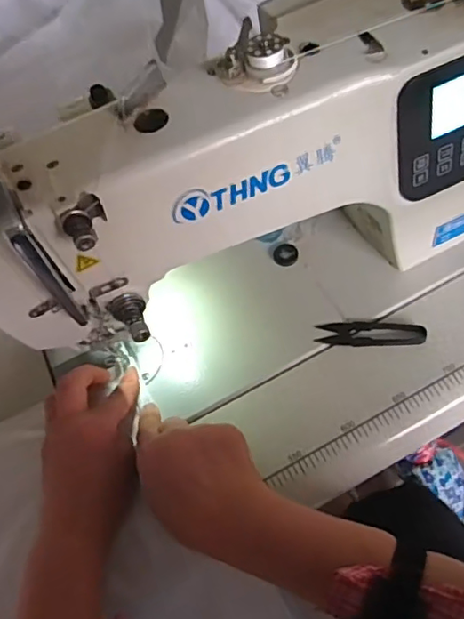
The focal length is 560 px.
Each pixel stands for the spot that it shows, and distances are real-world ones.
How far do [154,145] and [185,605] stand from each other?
328 mm

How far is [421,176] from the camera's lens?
416 millimetres

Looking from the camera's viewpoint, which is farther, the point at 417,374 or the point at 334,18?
the point at 417,374

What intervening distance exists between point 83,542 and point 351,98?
358 millimetres

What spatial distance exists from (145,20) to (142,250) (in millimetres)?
761

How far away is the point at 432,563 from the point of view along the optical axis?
1.201 feet

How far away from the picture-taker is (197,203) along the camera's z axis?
0.373m

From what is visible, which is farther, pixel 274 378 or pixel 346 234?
pixel 346 234

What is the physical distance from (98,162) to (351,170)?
0.171 meters

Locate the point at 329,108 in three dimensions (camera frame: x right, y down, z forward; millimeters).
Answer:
(63, -128, 360)

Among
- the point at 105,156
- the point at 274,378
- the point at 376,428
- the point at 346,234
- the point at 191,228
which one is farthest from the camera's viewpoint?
the point at 346,234

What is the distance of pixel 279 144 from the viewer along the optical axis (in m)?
0.363

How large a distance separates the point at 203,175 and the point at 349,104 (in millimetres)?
105

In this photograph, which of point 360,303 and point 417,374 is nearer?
point 417,374

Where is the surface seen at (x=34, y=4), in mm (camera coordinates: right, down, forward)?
(-294, -458, 904)

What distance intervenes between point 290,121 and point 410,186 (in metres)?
0.122

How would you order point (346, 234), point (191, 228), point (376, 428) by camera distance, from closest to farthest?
1. point (191, 228)
2. point (376, 428)
3. point (346, 234)

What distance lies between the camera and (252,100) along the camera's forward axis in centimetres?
36.0

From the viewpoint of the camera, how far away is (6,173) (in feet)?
1.177

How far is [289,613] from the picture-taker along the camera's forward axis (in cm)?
40.0

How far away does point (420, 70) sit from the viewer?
35.6 centimetres

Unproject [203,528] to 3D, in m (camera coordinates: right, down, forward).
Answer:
(-0.019, 0.151, 0.385)

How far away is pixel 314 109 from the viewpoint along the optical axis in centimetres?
35.6
